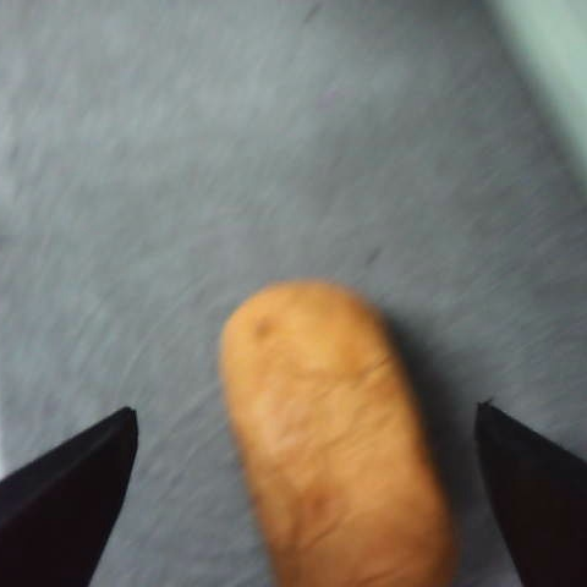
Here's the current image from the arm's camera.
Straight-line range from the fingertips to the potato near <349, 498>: 3 centimeters.
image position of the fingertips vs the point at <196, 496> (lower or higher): Higher.
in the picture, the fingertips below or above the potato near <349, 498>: Above.
